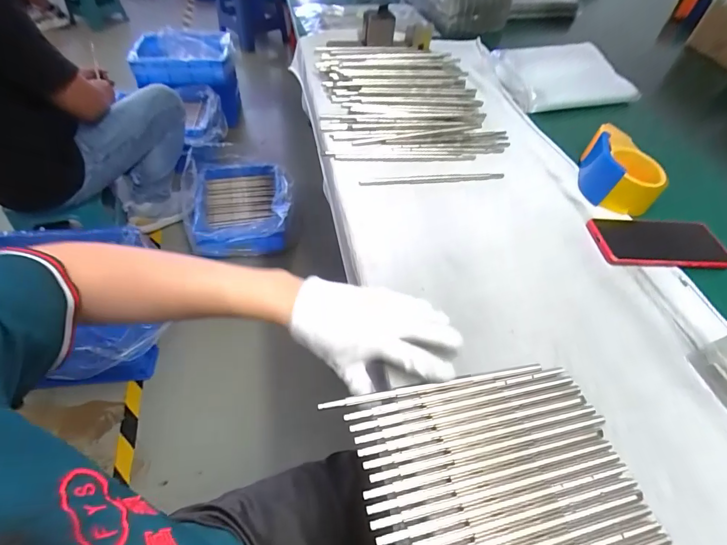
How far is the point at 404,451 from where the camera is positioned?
12.77 inches

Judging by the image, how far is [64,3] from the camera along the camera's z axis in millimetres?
1934

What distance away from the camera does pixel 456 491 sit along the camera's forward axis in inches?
12.14

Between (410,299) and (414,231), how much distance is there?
0.123 meters

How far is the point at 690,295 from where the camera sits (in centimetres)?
46.0

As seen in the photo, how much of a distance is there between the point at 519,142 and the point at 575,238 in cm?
21.5

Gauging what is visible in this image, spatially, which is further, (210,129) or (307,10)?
(210,129)

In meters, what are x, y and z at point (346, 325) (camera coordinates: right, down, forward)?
(-0.016, 0.049, 0.369)

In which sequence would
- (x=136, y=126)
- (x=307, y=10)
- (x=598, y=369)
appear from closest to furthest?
(x=598, y=369), (x=307, y=10), (x=136, y=126)

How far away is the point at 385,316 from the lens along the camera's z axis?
0.384m

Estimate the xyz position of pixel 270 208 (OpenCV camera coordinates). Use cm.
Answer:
(-34.4, -23.6, 147.4)

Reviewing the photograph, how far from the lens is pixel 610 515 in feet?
1.000

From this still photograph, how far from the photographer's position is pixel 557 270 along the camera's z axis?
472 millimetres

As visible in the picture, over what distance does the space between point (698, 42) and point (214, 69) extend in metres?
1.538

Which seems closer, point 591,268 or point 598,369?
point 598,369

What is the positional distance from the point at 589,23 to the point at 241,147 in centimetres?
127.3

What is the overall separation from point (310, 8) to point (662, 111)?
0.910 meters

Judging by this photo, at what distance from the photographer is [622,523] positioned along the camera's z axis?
0.303 metres

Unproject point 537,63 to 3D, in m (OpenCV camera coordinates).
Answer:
(0.309, -0.371, 0.707)

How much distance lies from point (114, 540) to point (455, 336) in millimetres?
289

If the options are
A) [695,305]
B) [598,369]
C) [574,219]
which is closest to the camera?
[598,369]

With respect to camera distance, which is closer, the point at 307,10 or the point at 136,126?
the point at 307,10

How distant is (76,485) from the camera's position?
206 mm
